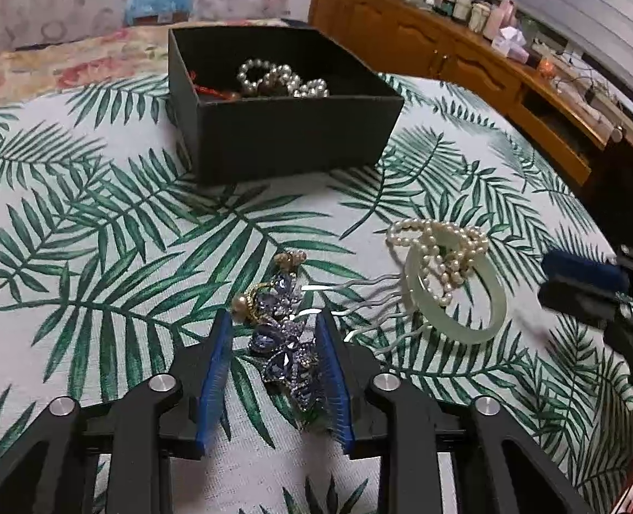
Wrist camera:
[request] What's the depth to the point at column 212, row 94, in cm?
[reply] 21 cm
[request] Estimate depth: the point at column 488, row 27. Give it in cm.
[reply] 115 cm
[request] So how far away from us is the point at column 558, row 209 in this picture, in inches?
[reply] 11 in
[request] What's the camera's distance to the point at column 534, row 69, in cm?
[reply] 108 cm
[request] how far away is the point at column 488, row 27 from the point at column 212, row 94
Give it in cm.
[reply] 159 cm
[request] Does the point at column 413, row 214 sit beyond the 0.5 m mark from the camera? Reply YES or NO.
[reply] NO
